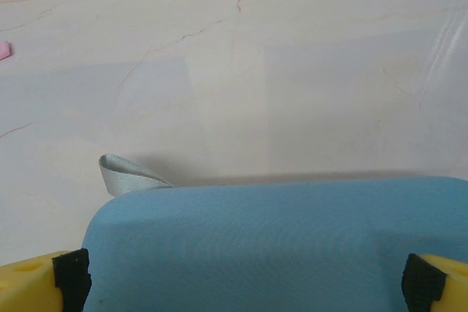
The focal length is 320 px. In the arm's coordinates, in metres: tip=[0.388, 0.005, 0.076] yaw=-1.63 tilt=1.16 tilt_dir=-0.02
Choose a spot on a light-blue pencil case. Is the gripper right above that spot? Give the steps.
Light-blue pencil case: at (292, 260)
Going straight down, the gripper lands at: (251, 293)
Offset right in the image ≈ 0.015 m
Offset up in the image ≈ 0.011 m
Image right, in the arm's axes = (cos(yaw), sin(yaw)) = (cos(-1.63), sin(-1.63)) = (-0.059, -0.998)
Image up, in the arm's axes = (-sin(yaw), cos(yaw)) = (0.998, -0.059)
Move = offset right × image right + offset up × image up = 0.015 × (-0.059, -0.998) + 0.011 × (0.998, -0.059) = (0.010, -0.016) m
New position = tip + move = (0.388, 0.005) + (0.010, -0.016) = (0.398, -0.011) m
Distance to move = √(0.010² + (-0.016)²) = 0.019 m
Lined up (within 0.02 m)? 0.019 < 0.02, so yes
